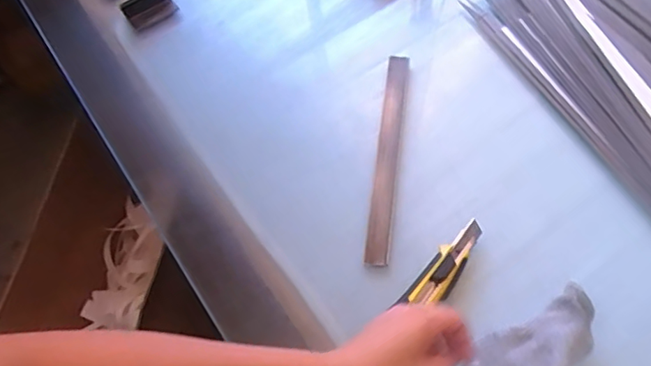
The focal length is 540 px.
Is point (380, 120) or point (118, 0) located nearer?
point (380, 120)

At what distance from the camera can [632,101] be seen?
68.4cm

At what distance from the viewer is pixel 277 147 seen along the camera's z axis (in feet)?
2.52

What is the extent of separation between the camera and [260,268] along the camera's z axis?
1.944 ft

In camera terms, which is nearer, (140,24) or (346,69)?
(346,69)

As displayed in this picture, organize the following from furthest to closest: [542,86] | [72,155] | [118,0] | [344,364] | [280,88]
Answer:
[72,155]
[118,0]
[280,88]
[542,86]
[344,364]

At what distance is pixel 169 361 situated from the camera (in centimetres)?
38.6

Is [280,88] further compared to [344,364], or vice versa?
[280,88]

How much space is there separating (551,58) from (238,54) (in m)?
0.44

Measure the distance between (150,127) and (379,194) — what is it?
0.38 m

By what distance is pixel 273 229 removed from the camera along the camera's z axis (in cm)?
71.6

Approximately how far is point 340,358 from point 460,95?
41.8 cm

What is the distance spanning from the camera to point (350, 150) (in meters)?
0.70

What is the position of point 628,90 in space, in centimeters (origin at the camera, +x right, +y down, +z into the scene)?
(39.6, -12.1, 68.9)

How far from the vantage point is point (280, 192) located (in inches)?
29.09

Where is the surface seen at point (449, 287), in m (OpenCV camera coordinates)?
(0.133, 0.112, 0.571)

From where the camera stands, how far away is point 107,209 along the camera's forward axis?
1.22 meters

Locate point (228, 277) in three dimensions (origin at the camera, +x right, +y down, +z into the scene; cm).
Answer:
(-10.6, 10.4, 59.9)

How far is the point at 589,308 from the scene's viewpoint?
1.682ft

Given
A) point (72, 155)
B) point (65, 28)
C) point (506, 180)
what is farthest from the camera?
point (72, 155)

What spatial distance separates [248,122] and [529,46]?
0.41m

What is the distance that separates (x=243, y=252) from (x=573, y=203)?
38.4cm

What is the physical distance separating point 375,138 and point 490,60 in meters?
0.20
